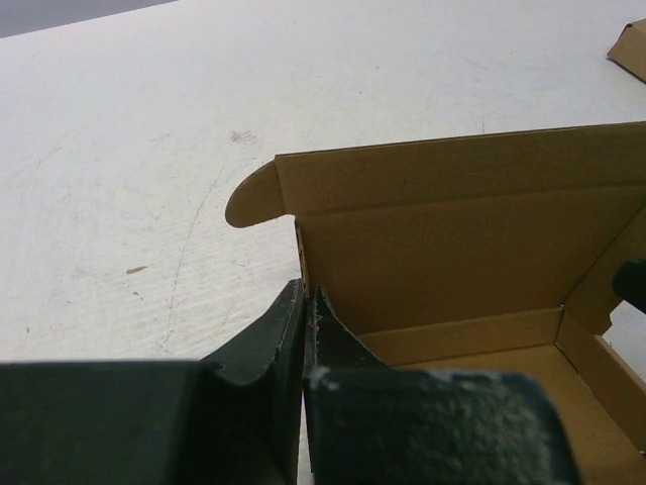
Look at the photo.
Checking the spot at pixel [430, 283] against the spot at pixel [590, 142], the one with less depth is the spot at pixel [590, 142].
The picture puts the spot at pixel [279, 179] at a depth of 114 mm.
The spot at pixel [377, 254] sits 145 mm from the camera.
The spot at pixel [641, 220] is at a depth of 140 mm.
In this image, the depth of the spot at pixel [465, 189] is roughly 127 mm.
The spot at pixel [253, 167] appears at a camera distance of 289 mm.
